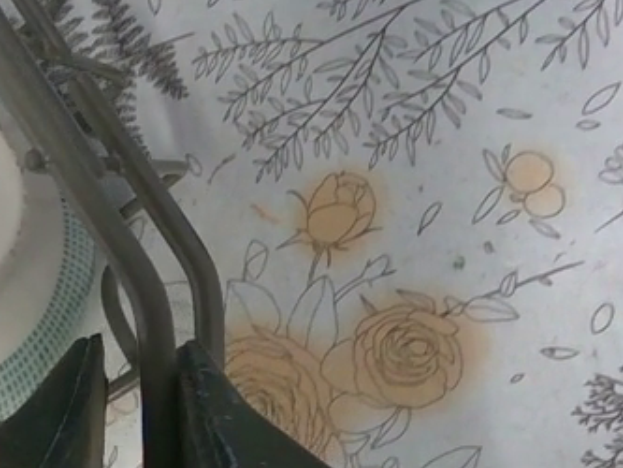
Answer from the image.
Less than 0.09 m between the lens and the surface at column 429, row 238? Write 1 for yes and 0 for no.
0
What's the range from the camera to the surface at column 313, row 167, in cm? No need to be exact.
21
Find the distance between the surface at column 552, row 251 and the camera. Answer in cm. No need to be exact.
20
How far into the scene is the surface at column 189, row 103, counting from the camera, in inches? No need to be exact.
8
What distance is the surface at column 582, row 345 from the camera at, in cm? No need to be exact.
20
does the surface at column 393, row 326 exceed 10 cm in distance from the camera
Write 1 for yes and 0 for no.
1
